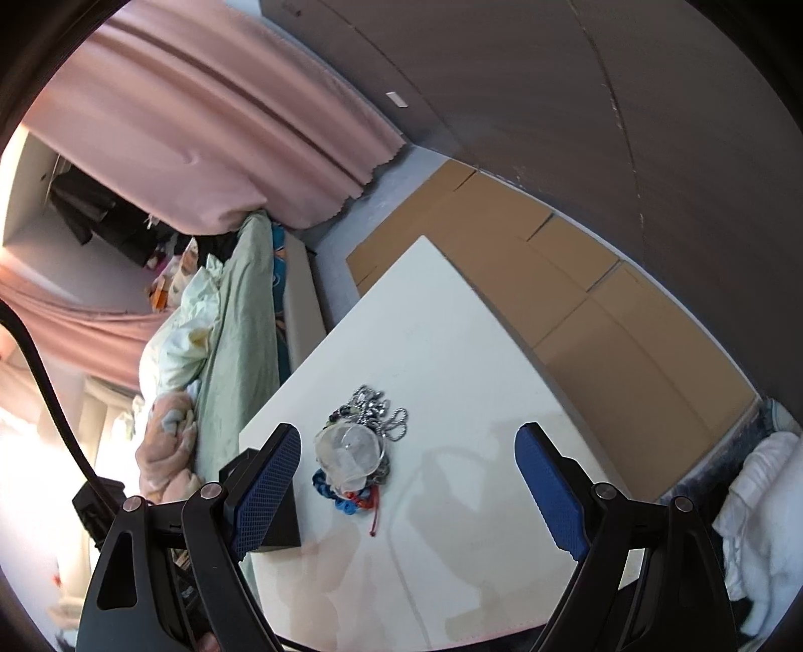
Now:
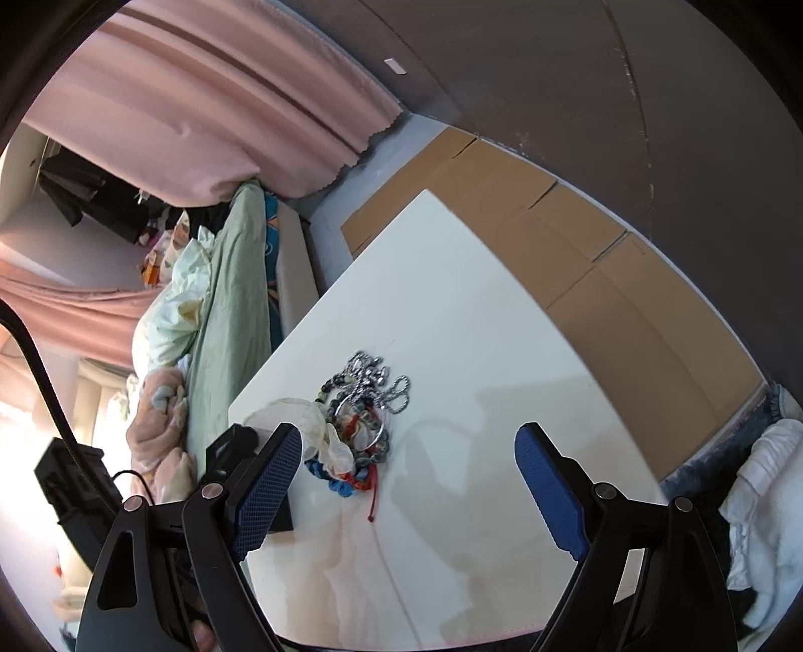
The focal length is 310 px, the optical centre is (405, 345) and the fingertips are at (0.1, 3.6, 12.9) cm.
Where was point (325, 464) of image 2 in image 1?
[332, 485]
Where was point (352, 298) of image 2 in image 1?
[358, 334]
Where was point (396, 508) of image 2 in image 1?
[397, 524]
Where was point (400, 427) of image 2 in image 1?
[399, 453]
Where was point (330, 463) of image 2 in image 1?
[336, 484]
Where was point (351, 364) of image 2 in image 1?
[356, 397]
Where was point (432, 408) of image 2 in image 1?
[430, 436]
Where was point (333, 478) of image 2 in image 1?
[339, 497]
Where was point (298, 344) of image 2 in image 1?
[307, 376]
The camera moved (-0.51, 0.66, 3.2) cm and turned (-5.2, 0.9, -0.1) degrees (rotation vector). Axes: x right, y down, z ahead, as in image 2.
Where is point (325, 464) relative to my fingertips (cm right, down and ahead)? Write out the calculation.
Match in image 1: (332, 485)
Lens distortion: too large to triangulate
Depth ≈ 21.9 cm
Right of the camera ≈ -6.1 cm
Down from the camera ≈ 9.1 cm
Offset = (right, down, depth) − fingertips = (-6.1, 9.1, 21.9) − (0.1, 3.6, 12.9) = (-6.2, 5.5, 9.0) cm
Would the fingertips close on that exact spot? no
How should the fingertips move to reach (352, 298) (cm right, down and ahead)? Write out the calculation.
Match in image 1: (358, 334)
Lens distortion: small
With the camera's turn undone = (358, 334) rotated by (5.2, -0.9, 0.1) degrees = (353, 306)
Shift in y = 306 − 298 = 8 px, too small to triangulate
Depth ≈ 31.4 cm
Right of the camera = (x − centre x) × depth ÷ focal length = (352 − 405) × 31.4 ÷ 310 = -5.4 cm
Down from the camera = (y − centre y) × depth ÷ focal length = (298 − 345) × 31.4 ÷ 310 = -4.8 cm
Offset = (right, down, depth) − fingertips = (-5.4, -4.8, 31.4) − (0.1, 3.6, 12.9) = (-5.5, -8.4, 18.5) cm
Would the fingertips close on that exact spot? no
